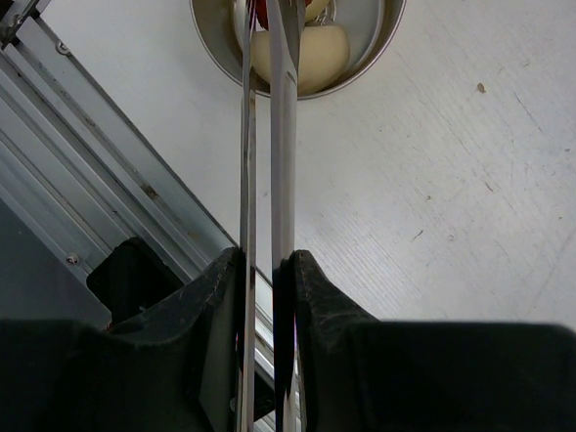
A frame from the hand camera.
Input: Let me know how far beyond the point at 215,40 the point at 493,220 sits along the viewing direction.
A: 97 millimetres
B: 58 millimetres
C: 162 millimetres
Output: B
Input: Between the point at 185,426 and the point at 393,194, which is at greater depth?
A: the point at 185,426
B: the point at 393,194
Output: B
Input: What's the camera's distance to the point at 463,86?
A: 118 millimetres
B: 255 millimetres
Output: B
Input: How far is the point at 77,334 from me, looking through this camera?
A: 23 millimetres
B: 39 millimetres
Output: B
